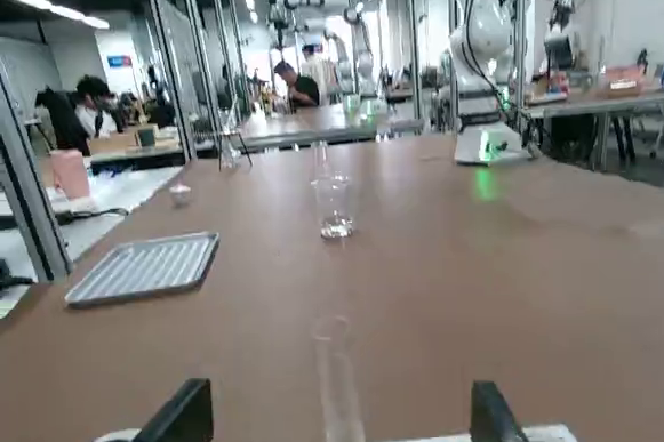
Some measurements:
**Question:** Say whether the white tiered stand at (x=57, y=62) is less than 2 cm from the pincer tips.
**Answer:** no white tiered stand in view

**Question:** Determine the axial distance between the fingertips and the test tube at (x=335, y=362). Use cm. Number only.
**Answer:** 3.3

